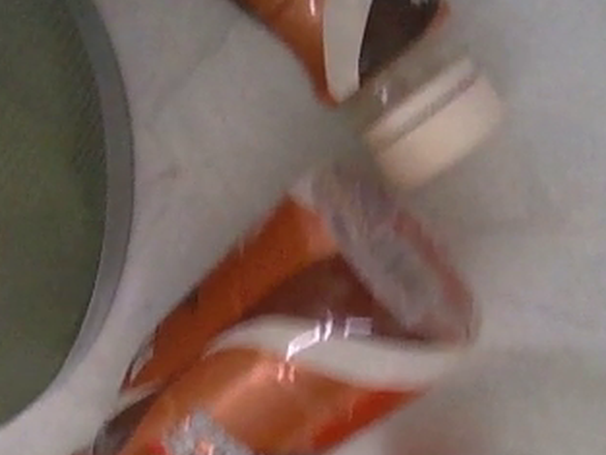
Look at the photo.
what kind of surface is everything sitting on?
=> a plain pale grey or whitish surface
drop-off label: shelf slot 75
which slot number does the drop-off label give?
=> slot 75
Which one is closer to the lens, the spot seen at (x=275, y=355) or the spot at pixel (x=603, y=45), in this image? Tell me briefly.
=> The spot seen at (x=275, y=355) sits closer.
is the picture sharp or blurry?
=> pretty blurry
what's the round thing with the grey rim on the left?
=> it's a dark greenish disc with a grey rim, only partly in view, and it's not clear exactly what it is.
